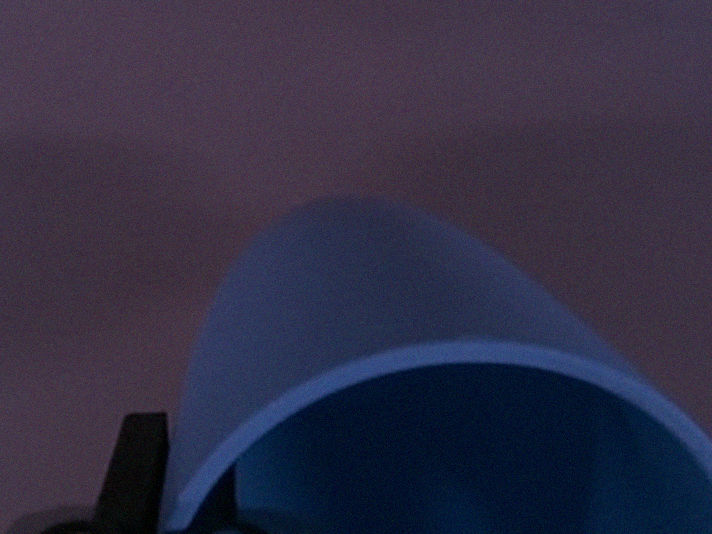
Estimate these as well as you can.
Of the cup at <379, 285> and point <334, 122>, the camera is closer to the cup at <379, 285>.
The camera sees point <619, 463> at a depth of 6.7 inches.
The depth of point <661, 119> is 12.4 inches.
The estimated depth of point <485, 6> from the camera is 11.5 inches.
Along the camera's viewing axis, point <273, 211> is 11.9 inches out.
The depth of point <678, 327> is 13.3 inches.
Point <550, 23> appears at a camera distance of 11.7 inches.
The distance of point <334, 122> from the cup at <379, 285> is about 6.0 inches.
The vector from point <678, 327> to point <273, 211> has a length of 5.6 inches.
